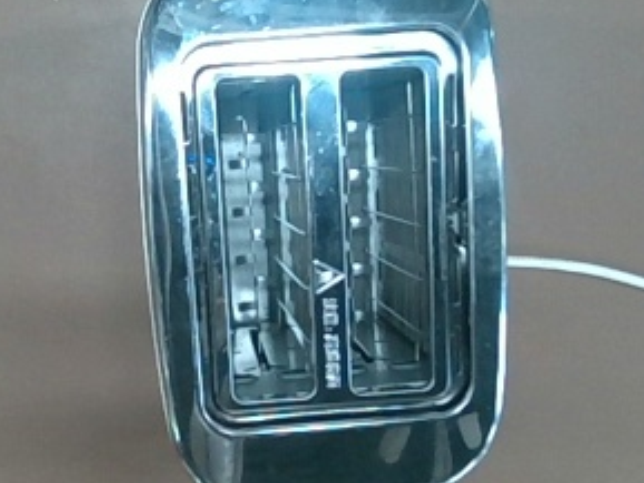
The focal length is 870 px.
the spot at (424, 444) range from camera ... 0.390m
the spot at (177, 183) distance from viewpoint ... 0.360m
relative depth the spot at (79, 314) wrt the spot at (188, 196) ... 0.178m
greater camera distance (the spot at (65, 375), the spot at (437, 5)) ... The spot at (65, 375)
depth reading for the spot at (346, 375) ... 0.382m
